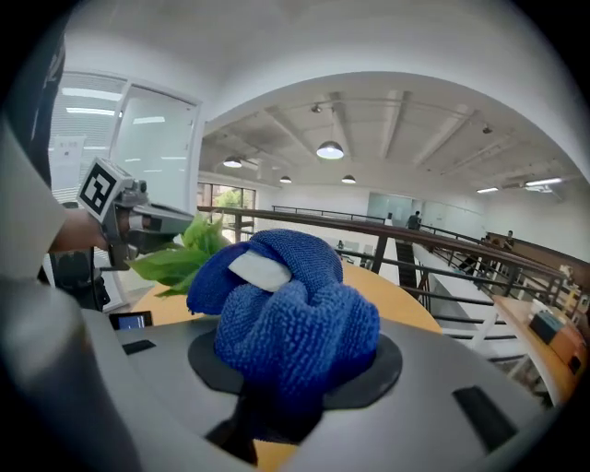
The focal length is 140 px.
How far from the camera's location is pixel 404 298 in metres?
0.453

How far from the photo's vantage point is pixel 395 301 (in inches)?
17.27

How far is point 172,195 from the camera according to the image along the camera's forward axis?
130.3 cm

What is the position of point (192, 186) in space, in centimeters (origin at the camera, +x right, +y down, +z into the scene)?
(-131.2, -63.8, 146.9)

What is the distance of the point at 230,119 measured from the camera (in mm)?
1345

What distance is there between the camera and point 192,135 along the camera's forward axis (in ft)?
4.144

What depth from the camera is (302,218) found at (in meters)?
1.046

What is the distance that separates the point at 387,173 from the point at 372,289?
649.8cm

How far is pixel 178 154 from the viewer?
121.8cm

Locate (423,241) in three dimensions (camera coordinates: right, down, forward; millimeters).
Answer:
(784, 30, 682)

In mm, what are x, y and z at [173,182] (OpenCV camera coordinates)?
(-1443, -640, 1273)

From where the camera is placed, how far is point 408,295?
46.5cm

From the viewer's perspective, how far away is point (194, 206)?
1.554 m
